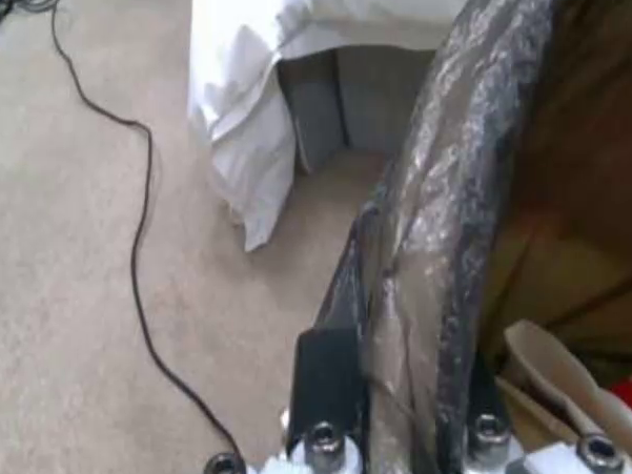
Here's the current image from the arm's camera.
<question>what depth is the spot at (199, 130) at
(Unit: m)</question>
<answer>approximately 0.675 m</answer>
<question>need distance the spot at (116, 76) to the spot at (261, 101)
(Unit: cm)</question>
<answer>approximately 62.5 cm</answer>
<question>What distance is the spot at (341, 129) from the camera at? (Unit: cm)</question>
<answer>approximately 87.1 cm</answer>
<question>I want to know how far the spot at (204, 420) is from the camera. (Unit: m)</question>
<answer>approximately 0.641 m</answer>
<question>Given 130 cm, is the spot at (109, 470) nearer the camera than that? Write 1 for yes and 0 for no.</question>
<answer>1</answer>
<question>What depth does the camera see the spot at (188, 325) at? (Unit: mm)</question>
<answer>approximately 737 mm</answer>
